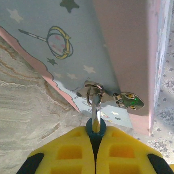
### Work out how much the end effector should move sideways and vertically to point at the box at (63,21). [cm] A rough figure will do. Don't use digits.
left by one centimetre; up by seven centimetres

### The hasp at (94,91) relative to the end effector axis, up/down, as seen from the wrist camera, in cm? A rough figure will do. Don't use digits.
up by three centimetres

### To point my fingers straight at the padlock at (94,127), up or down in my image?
up

